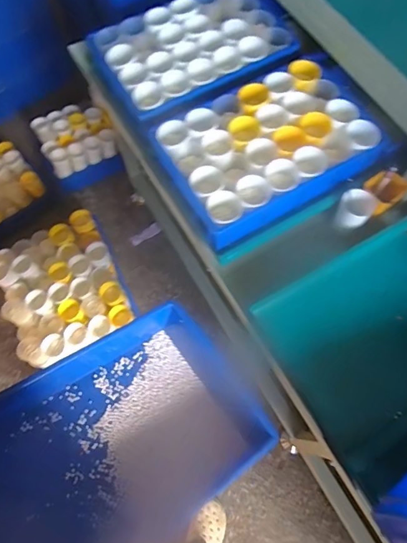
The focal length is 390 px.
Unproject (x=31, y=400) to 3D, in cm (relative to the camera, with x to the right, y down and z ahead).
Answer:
(-24.3, 18.2, 54.4)

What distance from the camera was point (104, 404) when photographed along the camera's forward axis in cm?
61.2

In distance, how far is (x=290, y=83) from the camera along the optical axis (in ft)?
2.60

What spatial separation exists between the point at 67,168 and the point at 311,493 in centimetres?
134.2

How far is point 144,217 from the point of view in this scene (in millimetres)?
1442

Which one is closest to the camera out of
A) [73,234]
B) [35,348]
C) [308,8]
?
[308,8]

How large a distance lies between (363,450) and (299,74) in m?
0.72

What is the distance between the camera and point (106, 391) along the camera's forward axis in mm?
623

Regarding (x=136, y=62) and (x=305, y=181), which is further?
(x=136, y=62)

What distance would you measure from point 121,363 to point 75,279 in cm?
52.2

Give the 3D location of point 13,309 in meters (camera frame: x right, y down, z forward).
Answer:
(-0.527, 0.105, 1.070)

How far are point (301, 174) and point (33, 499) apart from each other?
661mm

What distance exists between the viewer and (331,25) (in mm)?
796

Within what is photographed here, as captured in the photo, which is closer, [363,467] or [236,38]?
[363,467]

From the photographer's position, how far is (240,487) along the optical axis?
3.711 ft

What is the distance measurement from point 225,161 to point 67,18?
1217mm

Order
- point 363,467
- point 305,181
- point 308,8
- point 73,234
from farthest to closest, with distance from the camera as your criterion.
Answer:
point 73,234, point 308,8, point 305,181, point 363,467

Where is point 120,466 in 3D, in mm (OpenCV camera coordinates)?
(-124, 290, 574)

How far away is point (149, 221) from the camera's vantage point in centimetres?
144.0

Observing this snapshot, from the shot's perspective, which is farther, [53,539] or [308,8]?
[308,8]

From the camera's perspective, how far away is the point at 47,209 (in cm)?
146.3

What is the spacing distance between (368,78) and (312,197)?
0.853 feet

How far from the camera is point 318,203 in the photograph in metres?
0.79
